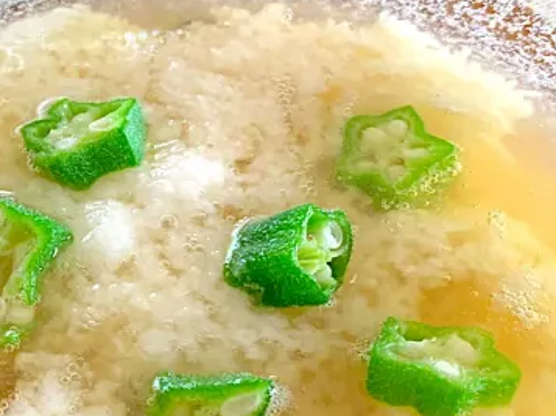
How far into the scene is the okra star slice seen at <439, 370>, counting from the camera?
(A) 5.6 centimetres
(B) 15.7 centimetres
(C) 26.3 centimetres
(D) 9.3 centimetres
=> (C) 26.3 centimetres
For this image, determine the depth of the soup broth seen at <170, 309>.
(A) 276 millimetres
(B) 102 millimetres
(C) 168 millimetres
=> (A) 276 millimetres
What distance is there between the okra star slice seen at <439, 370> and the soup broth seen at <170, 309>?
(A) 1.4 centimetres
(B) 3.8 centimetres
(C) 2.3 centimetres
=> (B) 3.8 centimetres
